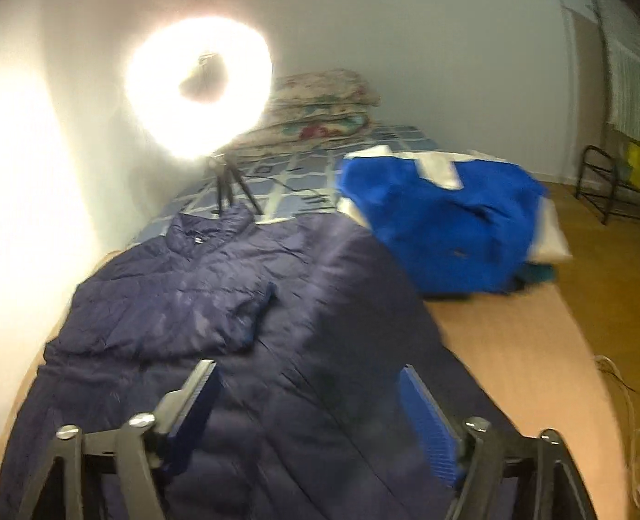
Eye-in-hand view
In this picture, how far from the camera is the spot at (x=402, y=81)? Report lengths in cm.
about 124.9 cm
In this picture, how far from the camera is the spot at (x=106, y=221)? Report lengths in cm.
about 70.4 cm
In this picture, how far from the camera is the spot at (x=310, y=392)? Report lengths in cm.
about 24.3 cm
